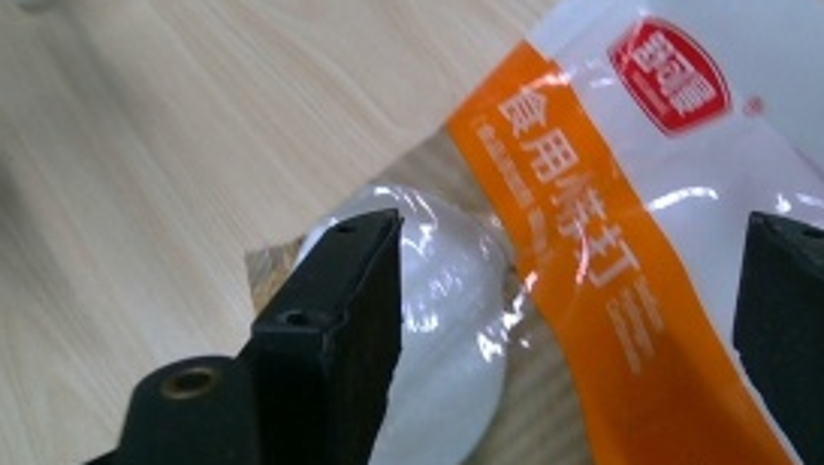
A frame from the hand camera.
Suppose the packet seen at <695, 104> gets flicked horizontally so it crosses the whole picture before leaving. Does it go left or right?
left
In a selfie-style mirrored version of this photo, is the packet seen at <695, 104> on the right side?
no
